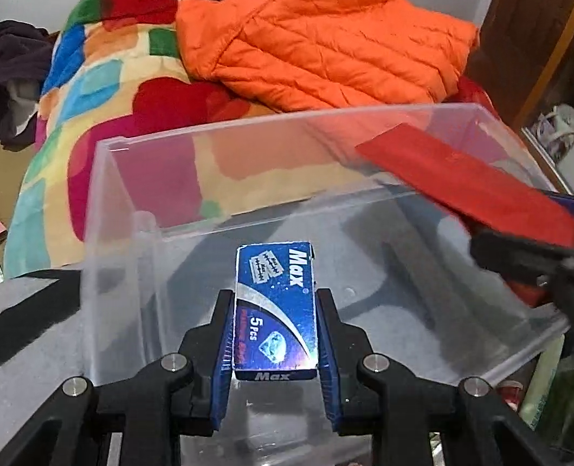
Point (462, 58) lies at roughly 0.404 m from the camera.
The z-distance from the camera to point (308, 122) is 0.176 m.
Out of point (221, 4) and point (404, 375), closest to the camera is point (404, 375).
The distance from the camera to point (192, 313) is 0.180 m.
The camera sees point (84, 140) at a depth of 0.333 m.
